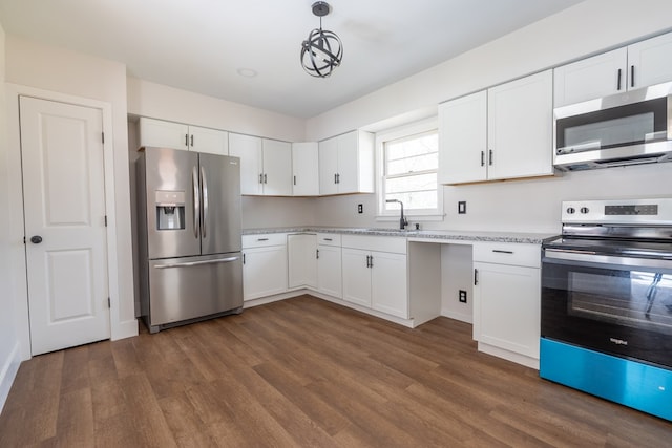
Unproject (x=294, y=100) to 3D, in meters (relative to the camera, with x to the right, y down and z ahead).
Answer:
(-0.52, -1.55, 3.75)

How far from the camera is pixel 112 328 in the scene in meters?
2.72

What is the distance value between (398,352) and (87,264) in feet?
9.08

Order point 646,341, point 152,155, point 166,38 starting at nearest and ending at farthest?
point 646,341, point 166,38, point 152,155

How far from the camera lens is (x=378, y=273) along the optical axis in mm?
3123

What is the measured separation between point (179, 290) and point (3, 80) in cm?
212

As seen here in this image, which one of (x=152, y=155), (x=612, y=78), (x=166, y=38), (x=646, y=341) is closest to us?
(x=646, y=341)

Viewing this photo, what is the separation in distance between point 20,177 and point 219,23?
1.97 meters

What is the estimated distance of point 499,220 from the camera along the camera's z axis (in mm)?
2734

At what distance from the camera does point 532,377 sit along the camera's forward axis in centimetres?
201

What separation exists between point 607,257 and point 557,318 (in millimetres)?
479

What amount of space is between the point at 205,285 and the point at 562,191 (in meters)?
3.36

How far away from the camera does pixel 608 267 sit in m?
1.70

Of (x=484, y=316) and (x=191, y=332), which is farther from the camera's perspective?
(x=191, y=332)

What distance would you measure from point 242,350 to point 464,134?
8.76 ft

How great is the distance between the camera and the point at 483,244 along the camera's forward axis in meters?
2.33

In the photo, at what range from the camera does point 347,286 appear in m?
3.49

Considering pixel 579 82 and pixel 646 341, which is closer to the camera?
pixel 646 341

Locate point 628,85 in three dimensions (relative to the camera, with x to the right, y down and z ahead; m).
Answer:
(1.85, -0.88, 1.90)

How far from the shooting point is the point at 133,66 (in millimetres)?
2846

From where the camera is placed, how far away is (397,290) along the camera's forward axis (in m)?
2.95

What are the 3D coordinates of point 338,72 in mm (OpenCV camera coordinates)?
(26, -1518, 3018)
